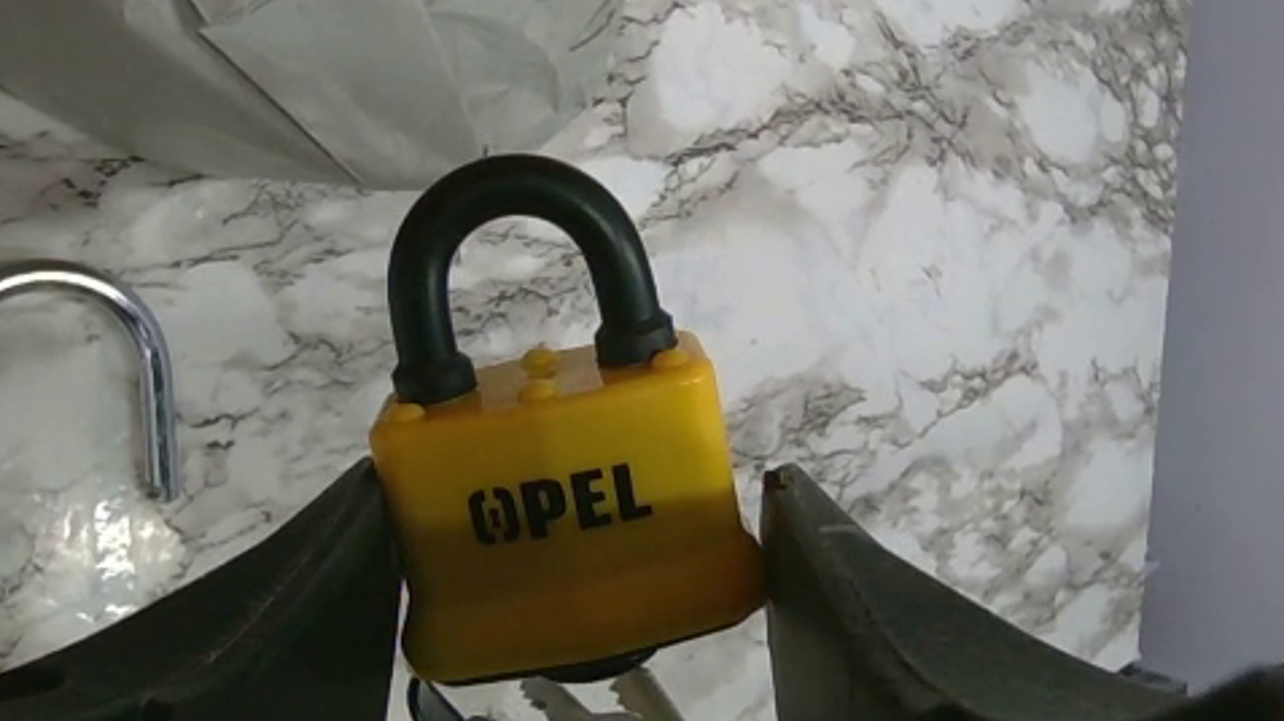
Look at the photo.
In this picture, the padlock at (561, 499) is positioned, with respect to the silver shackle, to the right.
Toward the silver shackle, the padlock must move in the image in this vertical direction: up.
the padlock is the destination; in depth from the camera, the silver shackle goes closer
